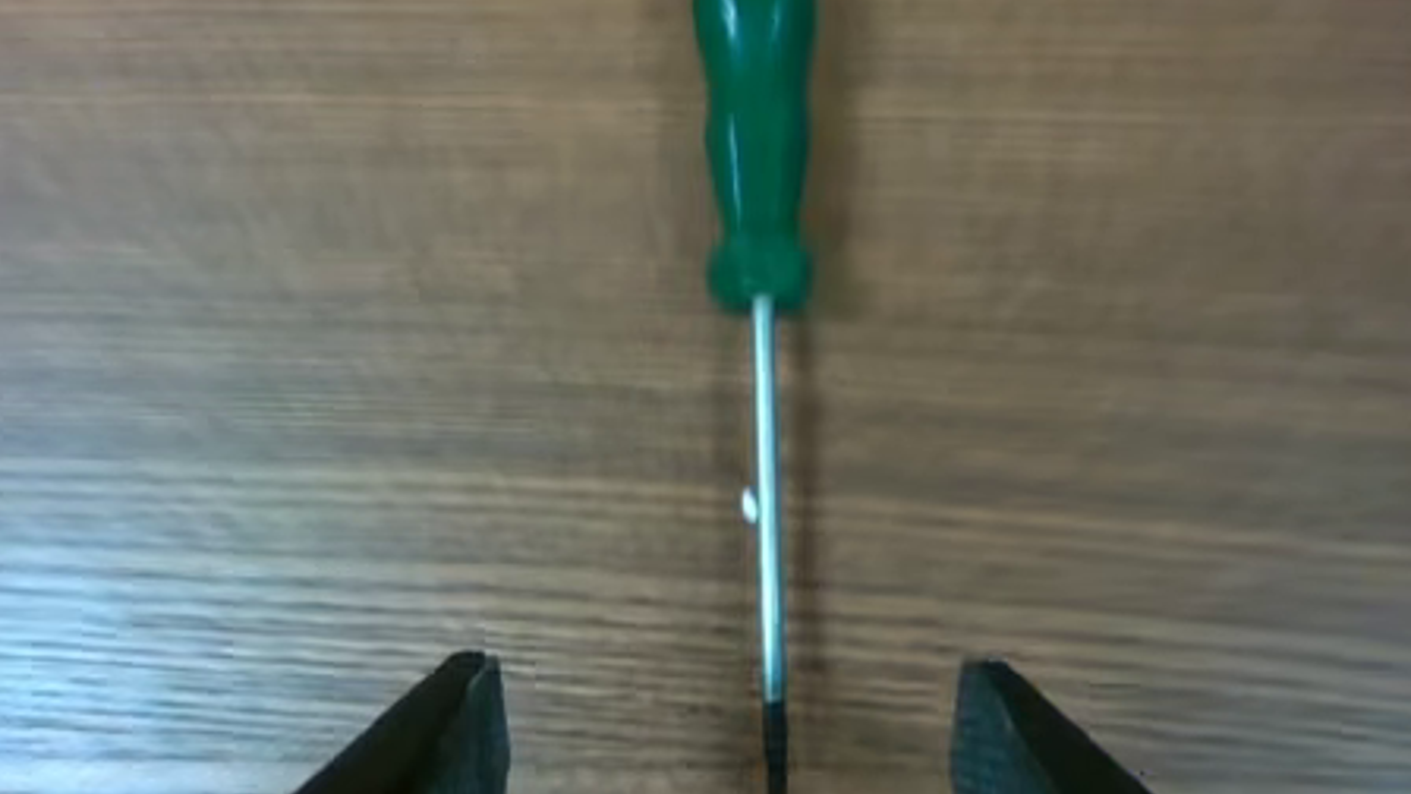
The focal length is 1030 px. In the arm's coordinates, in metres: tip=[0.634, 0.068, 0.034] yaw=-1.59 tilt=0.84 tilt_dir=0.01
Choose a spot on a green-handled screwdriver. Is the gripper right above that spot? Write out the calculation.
Green-handled screwdriver: at (760, 241)
Where the gripper would land: (735, 725)
Offset right in the picture ≈ 0.004 m
Offset up in the picture ≈ 0.064 m
Picture right, in the arm's axes = (cos(yaw), sin(yaw)) = (cos(-1.59), sin(-1.59)) = (-0.019, -1.000)
Picture up, in the arm's axes = (-sin(yaw), cos(yaw)) = (1.000, -0.019)
Move = offset right × picture right + offset up × picture up = 0.004 × (-0.019, -1.000) + 0.064 × (1.000, -0.019) = (0.064, -0.005) m
New position = tip + move = (0.634, 0.068) + (0.064, -0.005) = (0.698, 0.063) m
Distance to move = √(0.064² + (-0.005)²) = 0.064 m
Lined up (within 0.02 m)? 0.064 ≥ 0.02, so no
